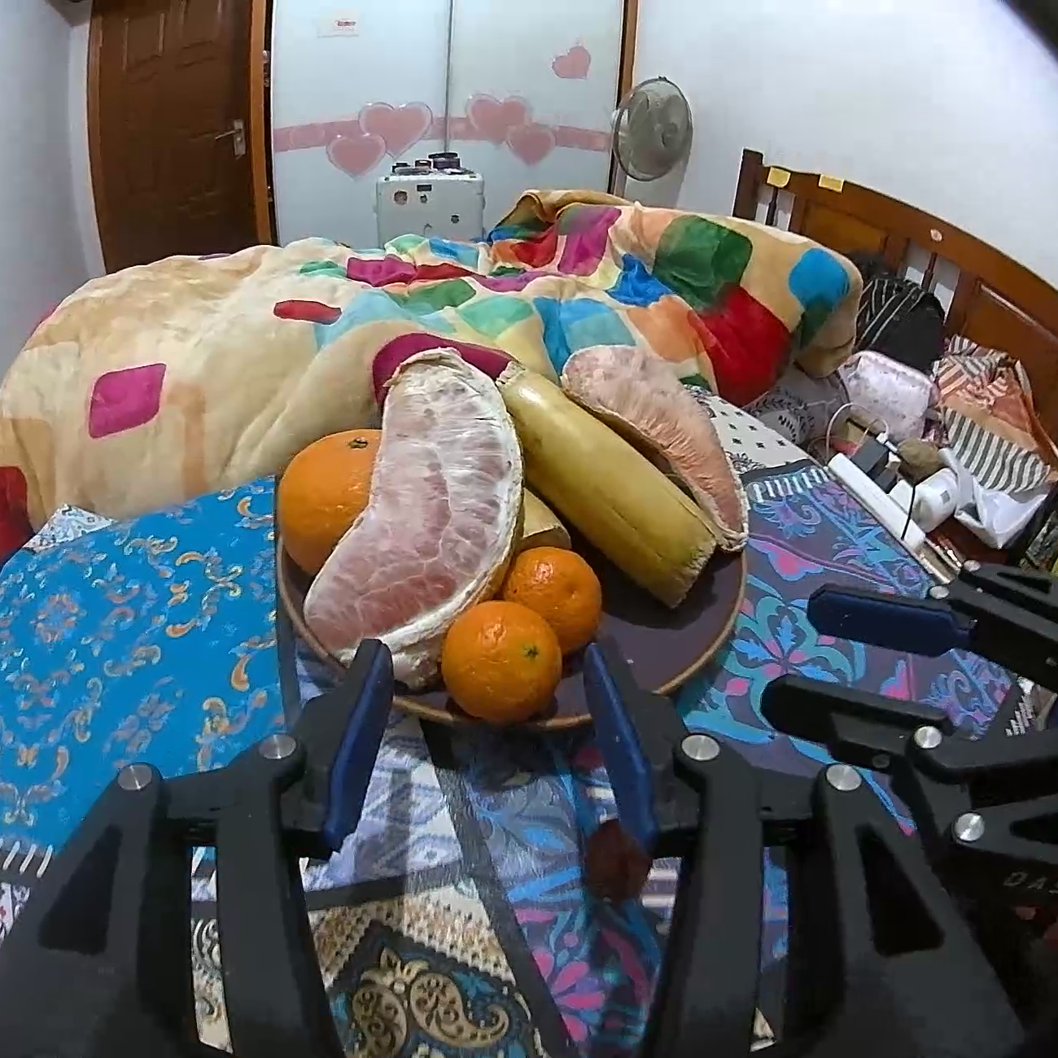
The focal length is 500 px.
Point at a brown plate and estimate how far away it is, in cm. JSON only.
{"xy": [662, 644], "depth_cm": 16.6}
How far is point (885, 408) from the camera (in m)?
0.70
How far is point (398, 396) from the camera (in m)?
0.17
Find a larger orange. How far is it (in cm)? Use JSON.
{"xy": [324, 487], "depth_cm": 16.3}
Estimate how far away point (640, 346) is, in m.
0.53
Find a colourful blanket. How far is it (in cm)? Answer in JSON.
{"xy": [174, 380], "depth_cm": 40.5}
